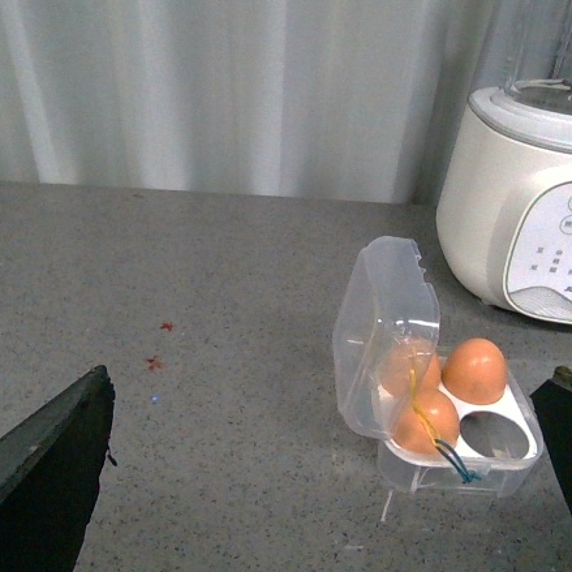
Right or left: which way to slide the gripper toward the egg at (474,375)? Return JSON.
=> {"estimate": "right"}
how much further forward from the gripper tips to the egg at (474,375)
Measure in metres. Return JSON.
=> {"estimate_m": 0.186}
